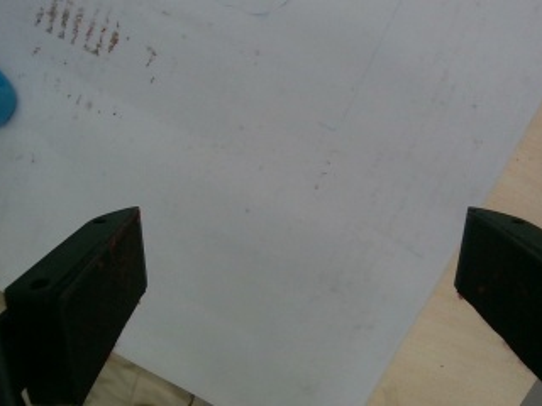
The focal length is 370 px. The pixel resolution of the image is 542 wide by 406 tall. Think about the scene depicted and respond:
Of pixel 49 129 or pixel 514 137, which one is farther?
pixel 49 129

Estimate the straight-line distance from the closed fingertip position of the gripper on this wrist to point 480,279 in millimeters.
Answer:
51

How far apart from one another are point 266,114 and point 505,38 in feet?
0.614

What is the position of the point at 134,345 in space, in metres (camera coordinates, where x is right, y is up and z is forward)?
(-0.125, -0.131, 0.334)

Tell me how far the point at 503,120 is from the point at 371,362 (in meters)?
0.221

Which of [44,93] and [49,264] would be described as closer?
[49,264]

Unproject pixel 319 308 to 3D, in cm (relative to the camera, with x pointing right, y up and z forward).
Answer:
(4.1, -8.9, 31.1)

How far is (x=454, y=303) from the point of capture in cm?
31.5

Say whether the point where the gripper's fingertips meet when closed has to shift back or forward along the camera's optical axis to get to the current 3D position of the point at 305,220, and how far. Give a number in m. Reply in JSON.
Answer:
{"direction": "forward", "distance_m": 0.191}

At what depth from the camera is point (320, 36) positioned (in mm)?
286

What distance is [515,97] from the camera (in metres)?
0.279

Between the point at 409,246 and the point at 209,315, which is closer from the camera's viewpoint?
the point at 409,246

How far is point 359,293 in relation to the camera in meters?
0.306

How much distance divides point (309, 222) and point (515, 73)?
0.192m

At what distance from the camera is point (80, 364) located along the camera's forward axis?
0.065 meters

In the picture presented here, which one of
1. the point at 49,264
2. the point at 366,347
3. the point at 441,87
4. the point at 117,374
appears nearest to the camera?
the point at 49,264

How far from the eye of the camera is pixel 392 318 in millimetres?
307

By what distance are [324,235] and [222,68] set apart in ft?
0.521

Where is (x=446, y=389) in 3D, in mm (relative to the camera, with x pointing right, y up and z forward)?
(155, -166, 326)

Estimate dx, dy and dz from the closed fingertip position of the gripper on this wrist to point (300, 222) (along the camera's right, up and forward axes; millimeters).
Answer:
(17, -10, 191)

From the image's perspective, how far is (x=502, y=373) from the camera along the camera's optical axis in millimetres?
319

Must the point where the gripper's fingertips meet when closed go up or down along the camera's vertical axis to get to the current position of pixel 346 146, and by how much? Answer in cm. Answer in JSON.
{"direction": "up", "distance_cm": 5.2}

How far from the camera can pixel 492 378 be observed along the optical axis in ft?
1.053

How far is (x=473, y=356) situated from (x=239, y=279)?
8.40 inches

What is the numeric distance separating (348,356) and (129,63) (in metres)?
0.308

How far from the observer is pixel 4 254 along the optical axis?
33.8 cm

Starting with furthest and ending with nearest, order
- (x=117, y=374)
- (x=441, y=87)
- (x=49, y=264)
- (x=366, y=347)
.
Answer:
(x=117, y=374) > (x=366, y=347) > (x=441, y=87) > (x=49, y=264)
